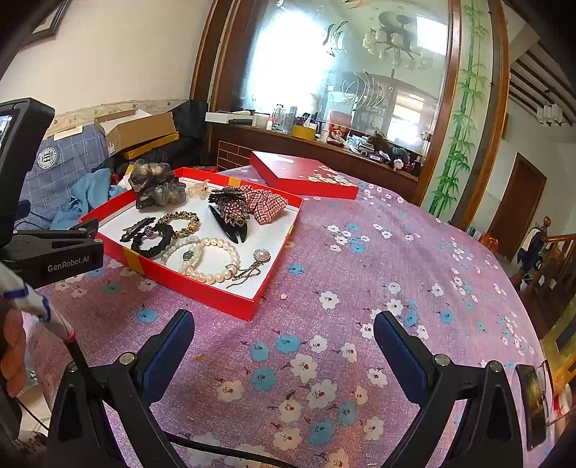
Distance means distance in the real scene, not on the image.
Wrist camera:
The straight-line distance between the spot at pixel <414, 242> and the spot at pixel <131, 108> is 1722 millimetres.
Looking through the camera, the spot at pixel <112, 176> is about 738 millimetres away.
From where the picture was taken, the spot at pixel <261, 104> is about 1140 millimetres away.
Measured point to point, the spot at pixel <199, 179> and the spot at pixel <168, 158> are 723 millimetres apart.
Relative to the camera, the spot at pixel <414, 242> sits at a depth of 421 millimetres.
Measured from the camera, the spot at pixel <199, 179> is 415 millimetres away.
